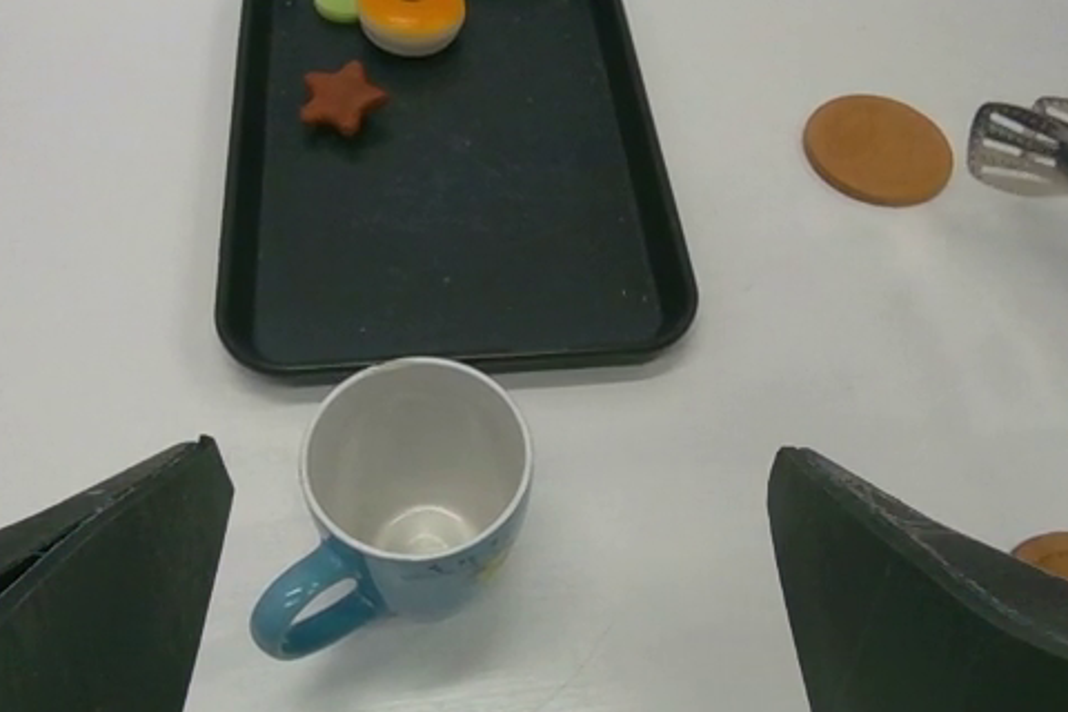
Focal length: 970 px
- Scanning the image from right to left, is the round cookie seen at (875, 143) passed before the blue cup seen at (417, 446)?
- yes
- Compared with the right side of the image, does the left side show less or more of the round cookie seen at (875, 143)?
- less
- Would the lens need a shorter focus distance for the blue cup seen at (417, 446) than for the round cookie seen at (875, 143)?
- yes
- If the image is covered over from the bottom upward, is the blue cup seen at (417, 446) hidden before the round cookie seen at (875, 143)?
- yes
